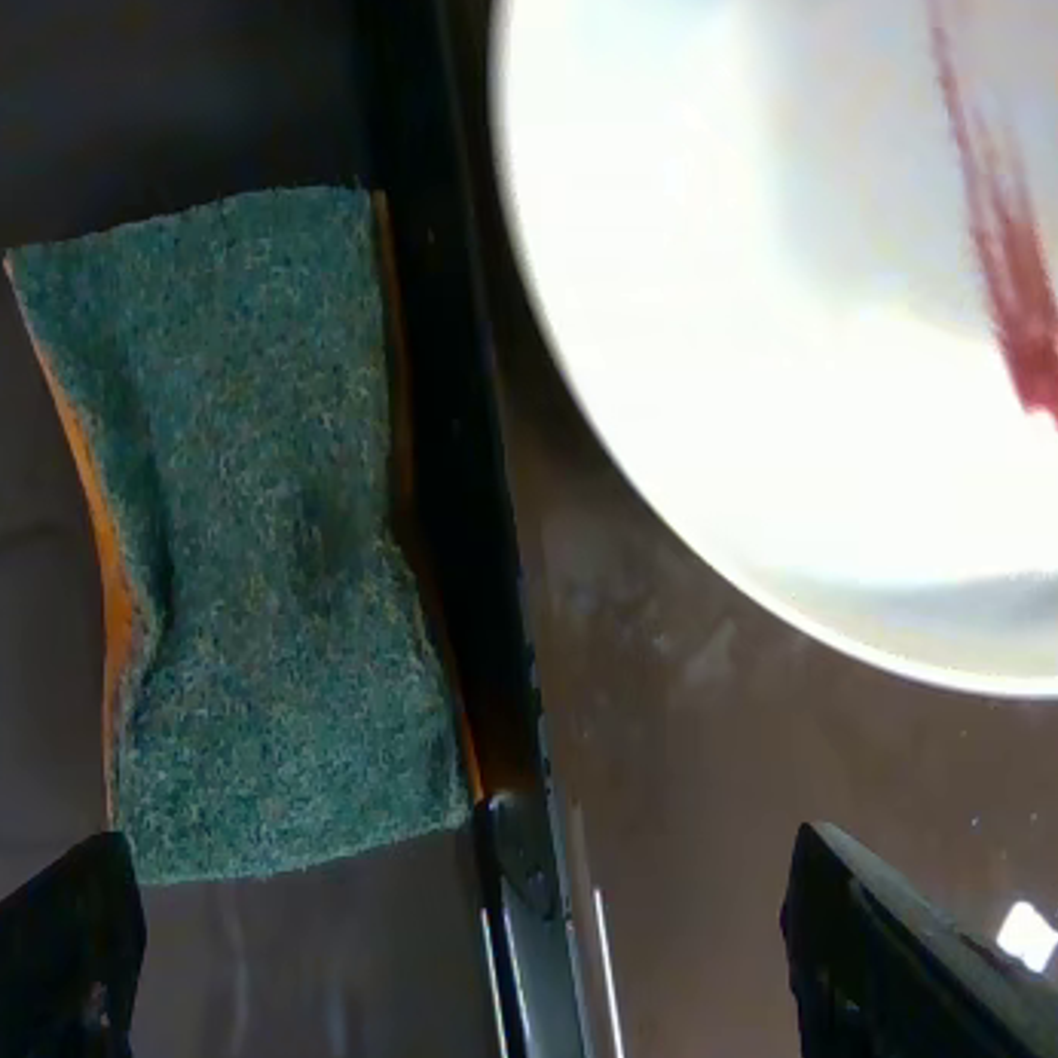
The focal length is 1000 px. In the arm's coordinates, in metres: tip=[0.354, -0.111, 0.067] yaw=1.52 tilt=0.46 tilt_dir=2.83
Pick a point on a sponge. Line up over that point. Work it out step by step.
Sponge: pixel (206, 313)
Going straight down, the gripper lands at: (416, 758)
Gap right in the image ≈ -0.030 m
Gap up in the image ≈ 0.063 m
Image right, in the arm's axes = (cos(yaw), sin(yaw)) = (cos(1.52), sin(1.52)) = (0.051, 0.999)
Image up, in the arm's axes = (-sin(yaw), cos(yaw)) = (-0.999, 0.051)
Move = gap right * image right + gap up * image up = -0.030 * (0.051, 0.999) + 0.063 * (-0.999, 0.051) = (-0.064, -0.027) m
New position = tip + move = (0.354, -0.111) + (-0.064, -0.027) = (0.290, -0.138) m
Length of the move = sqrt((-0.064)^2 + (-0.027)^2) = 0.069 m
Lined up before moving (within 0.02 m)? 0.069 >= 0.02, so no
